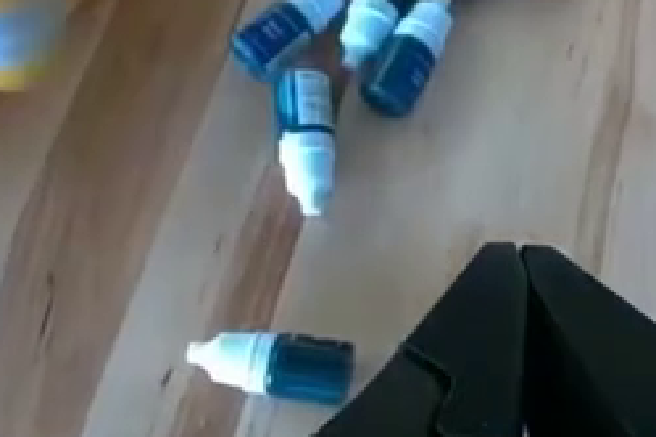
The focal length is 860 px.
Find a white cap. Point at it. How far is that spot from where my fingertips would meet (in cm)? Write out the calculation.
Where the fingertips would meet: pixel (530, 290), depth ≈ 11.0 cm
White cap: pixel (230, 356), depth ≈ 25.1 cm
Ahead = object depth - fingertip depth = 25.1 - 11.0 = 14.1 cm
Right of the fingertips ≈ -7.5 cm
Down from the fingertips ≈ 4.4 cm
Straight-line distance = √(ahead² + right² + down²) = √(14.1² + (-7.5)² + 4.4²) = 16.6 cm
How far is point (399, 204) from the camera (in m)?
0.286
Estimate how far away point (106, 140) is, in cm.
28.6
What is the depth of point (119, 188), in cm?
28.0
